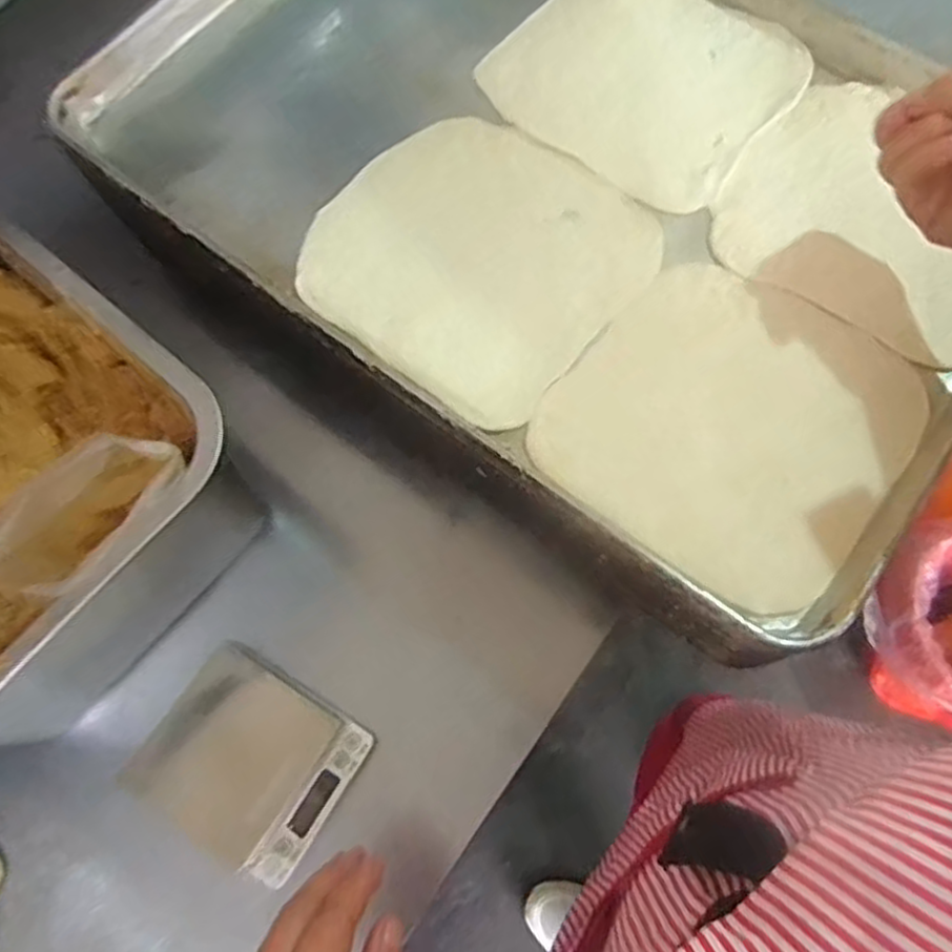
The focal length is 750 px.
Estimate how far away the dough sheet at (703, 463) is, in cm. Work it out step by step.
Endpoints: (588, 348), (865, 531)
Actual span ≈ 20.0 cm
Span in the image = √((865 - 588)² + (531 - 348)²) = 332 px
Distance from the camera = focal length × actual span / span in the image = 750 × 20.0 / 332 = 45.2 cm
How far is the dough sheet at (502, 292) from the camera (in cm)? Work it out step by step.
Endpoints: (357, 172), (589, 343)
Actual span ≈ 18.6 cm
Span in the image = √((589 - 357)² + (343 - 172)²) = 288 px
Distance from the camera = focal length × actual span / span in the image = 750 × 18.6 / 288 = 48.4 cm
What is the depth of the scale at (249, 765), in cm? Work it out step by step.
Endpoints: (169, 710), (327, 820)
Actual span ≈ 12.6 cm
Span in the image = √((327 - 169)² + (820 - 710)²) = 193 px
Distance from the camera = focal length × actual span / span in the image = 750 × 12.6 / 193 = 49.0 cm
